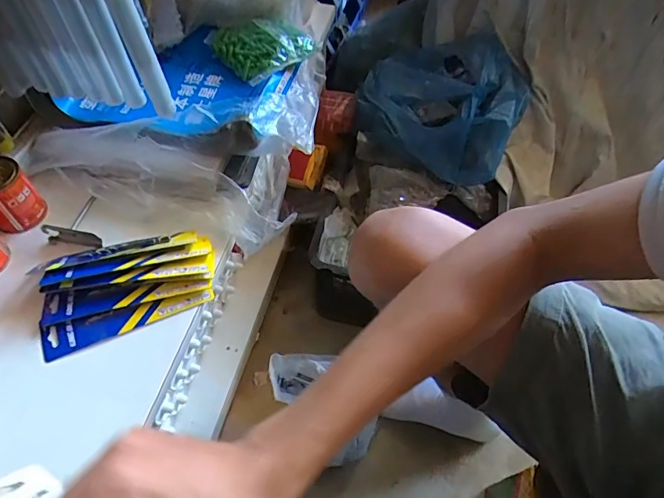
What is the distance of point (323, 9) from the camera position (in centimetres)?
87.4

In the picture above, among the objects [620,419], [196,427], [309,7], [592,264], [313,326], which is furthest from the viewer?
[313,326]

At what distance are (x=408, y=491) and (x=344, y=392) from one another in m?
0.523

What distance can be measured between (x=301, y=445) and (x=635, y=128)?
0.990 metres

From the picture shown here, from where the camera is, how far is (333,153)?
90.7cm

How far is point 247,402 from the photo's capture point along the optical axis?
2.523ft

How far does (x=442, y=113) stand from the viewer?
80.5 centimetres

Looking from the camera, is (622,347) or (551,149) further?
(551,149)

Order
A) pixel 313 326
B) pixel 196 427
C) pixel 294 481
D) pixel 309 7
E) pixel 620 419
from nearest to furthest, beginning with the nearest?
1. pixel 294 481
2. pixel 620 419
3. pixel 196 427
4. pixel 309 7
5. pixel 313 326

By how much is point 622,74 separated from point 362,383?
97.0 centimetres

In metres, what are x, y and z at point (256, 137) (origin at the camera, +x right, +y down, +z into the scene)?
(-0.089, -0.131, 0.519)

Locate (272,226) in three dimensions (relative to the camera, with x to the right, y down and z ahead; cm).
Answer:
(-6.8, -2.6, 51.2)

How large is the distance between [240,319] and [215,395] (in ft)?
0.448

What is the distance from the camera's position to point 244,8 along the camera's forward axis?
0.614m

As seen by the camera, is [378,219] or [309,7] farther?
[309,7]

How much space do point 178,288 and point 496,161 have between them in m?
0.619

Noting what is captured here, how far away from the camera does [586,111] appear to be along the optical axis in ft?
2.975

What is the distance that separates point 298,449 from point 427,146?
645mm

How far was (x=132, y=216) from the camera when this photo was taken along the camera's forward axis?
1.747ft

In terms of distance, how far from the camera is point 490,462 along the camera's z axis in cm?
70.8

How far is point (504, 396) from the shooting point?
16.57 inches

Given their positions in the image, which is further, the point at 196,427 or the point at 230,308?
the point at 230,308

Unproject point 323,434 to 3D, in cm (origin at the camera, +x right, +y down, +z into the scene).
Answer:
(-0.5, 11.0, 26.1)
